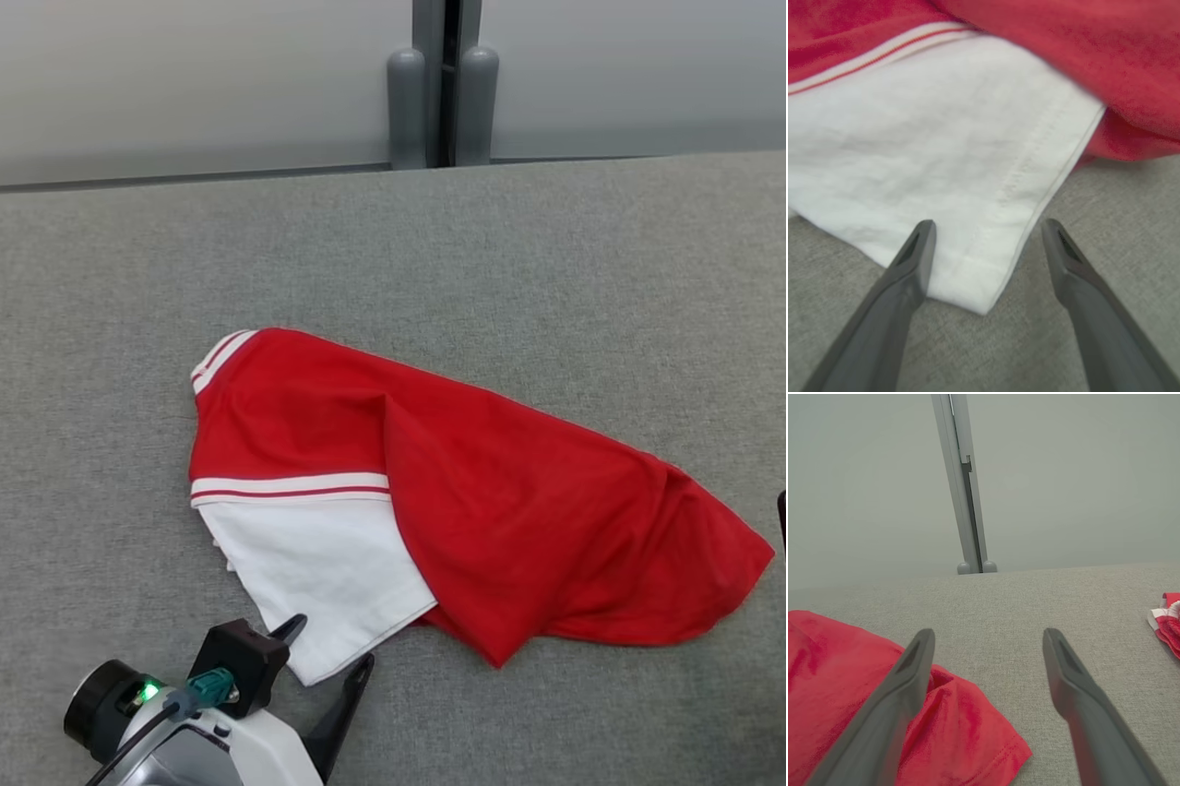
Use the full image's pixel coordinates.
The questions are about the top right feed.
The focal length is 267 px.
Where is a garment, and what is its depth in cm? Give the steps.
Position in the image: (919, 136)
Endpoints: (833, 235), (945, 43)
Span in the image = √((945 − 833)² + (235 − 43)²) = 222 px
Actual span ≈ 9.3 cm
Depth = focal length × actual span / span in the image = 267 × 9.3 / 222 = 11.2 cm
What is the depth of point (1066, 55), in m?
0.104
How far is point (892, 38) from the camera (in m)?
0.113
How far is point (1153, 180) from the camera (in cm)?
15.5
